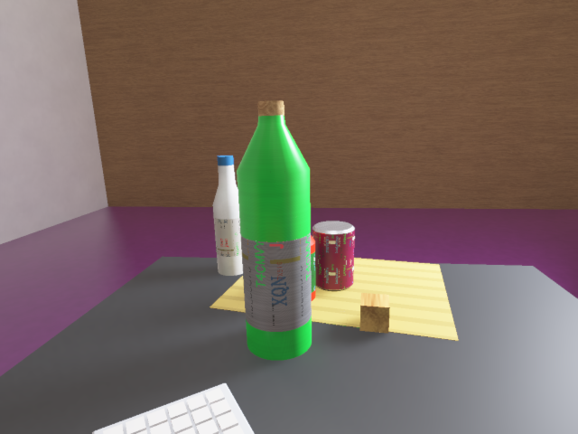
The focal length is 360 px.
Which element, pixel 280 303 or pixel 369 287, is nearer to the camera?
pixel 280 303

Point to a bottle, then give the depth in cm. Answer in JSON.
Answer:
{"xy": [275, 239], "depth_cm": 41.3}

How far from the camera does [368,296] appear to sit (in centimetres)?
52.8

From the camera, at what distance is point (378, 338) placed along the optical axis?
0.49 m

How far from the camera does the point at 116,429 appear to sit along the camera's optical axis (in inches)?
13.14

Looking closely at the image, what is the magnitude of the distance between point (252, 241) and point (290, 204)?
63 mm

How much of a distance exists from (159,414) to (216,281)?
0.35 meters

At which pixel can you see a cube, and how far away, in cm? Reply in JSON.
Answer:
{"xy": [375, 313], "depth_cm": 50.0}

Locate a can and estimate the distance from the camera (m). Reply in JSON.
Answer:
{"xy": [334, 255], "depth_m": 0.613}

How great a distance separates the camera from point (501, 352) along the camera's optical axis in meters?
0.46

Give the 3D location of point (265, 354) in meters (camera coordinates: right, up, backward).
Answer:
(-0.030, -0.173, -0.454)

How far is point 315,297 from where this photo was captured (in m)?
0.61

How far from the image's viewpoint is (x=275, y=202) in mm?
403

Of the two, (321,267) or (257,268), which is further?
(321,267)

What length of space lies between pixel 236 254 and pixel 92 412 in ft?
1.21

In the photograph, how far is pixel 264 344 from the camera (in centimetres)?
45.1

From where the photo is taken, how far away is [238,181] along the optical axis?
16.64 inches

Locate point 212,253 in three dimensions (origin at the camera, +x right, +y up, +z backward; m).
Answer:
(-0.570, -0.273, -2.707)

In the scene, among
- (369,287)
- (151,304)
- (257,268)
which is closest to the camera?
(257,268)

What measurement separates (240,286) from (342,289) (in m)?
0.18
